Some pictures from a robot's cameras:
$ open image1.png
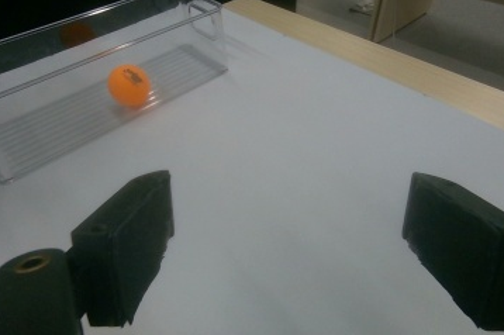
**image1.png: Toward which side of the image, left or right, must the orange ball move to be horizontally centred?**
right

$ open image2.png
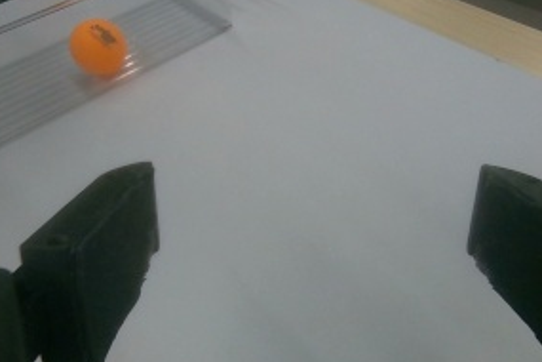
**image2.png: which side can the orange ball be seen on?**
left

